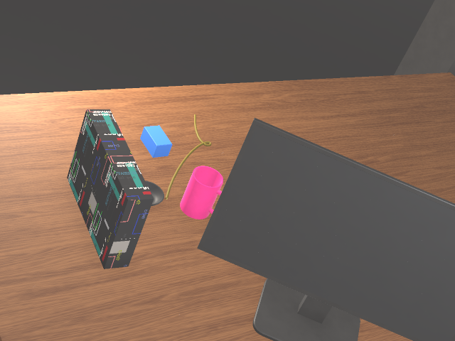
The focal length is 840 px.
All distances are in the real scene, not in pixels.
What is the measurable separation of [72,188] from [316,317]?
1.926 feet

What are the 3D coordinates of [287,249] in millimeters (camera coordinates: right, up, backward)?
(117, -155, -1641)

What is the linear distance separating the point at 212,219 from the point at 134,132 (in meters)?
0.480

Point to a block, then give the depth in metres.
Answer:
(156, 141), 1.975 metres

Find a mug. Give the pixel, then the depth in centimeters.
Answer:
(201,192), 182.8 centimeters

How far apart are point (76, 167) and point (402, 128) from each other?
109.2cm

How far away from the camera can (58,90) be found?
3.357 m

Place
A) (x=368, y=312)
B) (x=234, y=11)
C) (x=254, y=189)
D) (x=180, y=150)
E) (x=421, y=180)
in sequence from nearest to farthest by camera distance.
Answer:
1. (x=254, y=189)
2. (x=368, y=312)
3. (x=180, y=150)
4. (x=421, y=180)
5. (x=234, y=11)

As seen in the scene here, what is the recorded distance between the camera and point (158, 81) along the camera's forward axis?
3643mm

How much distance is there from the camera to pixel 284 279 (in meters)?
1.686

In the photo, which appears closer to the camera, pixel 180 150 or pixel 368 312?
pixel 368 312

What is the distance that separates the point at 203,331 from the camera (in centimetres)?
163.6

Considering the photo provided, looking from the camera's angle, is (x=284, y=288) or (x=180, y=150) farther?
(x=180, y=150)

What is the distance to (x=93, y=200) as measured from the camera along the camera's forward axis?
1.707 m

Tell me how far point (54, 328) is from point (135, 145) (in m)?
0.596

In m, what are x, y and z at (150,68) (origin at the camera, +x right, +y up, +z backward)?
(-0.339, 0.448, -3.697)

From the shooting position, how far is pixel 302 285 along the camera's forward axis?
5.522 ft

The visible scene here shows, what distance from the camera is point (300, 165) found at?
5.004ft

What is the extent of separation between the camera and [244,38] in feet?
13.722
